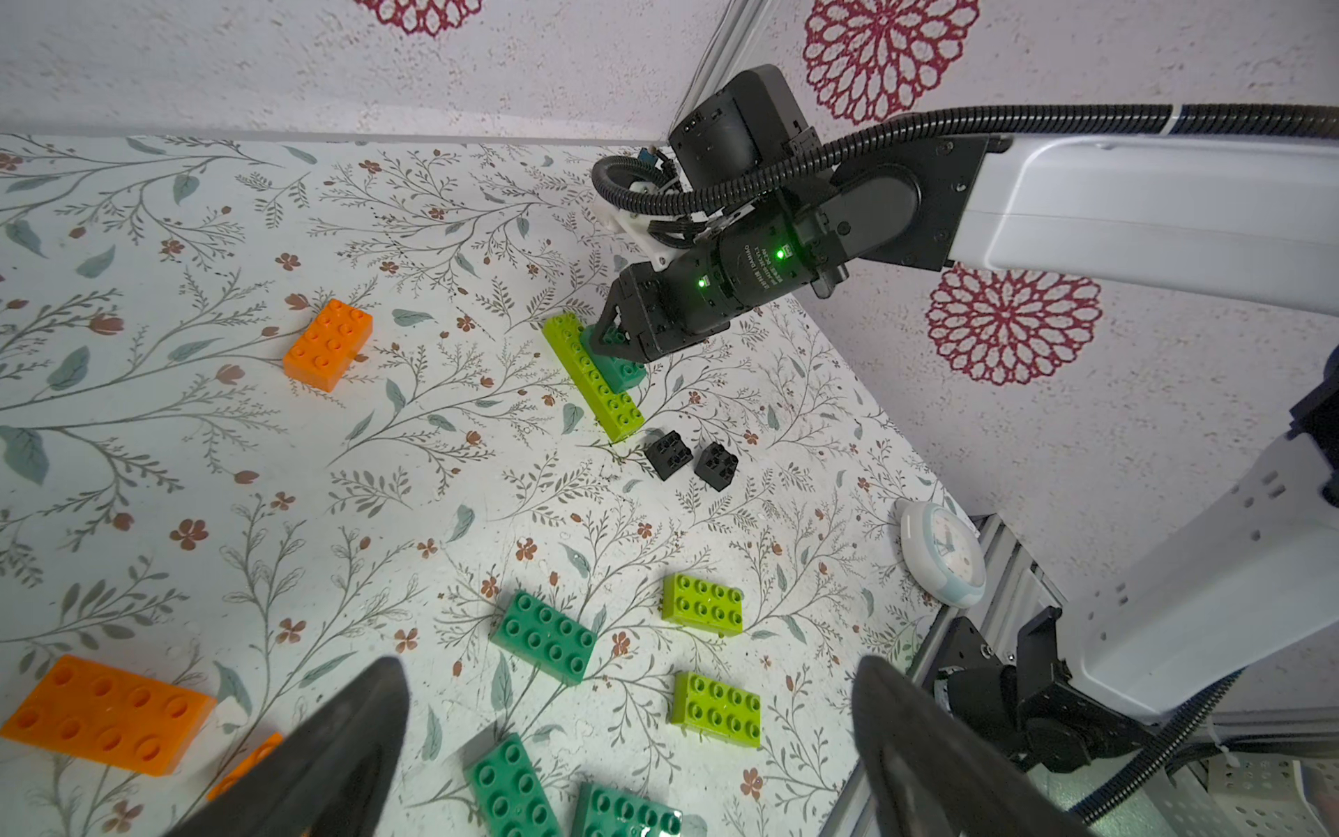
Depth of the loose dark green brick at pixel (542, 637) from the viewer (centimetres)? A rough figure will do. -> Looks like 31 centimetres.
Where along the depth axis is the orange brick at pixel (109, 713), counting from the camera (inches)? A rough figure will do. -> The camera is 8 inches from the orange brick at pixel (109, 713).
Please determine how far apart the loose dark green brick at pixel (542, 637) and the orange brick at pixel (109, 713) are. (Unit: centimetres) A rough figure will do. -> Just about 20 centimetres.
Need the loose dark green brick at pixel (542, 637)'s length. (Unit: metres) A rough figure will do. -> Maybe 0.06 metres.
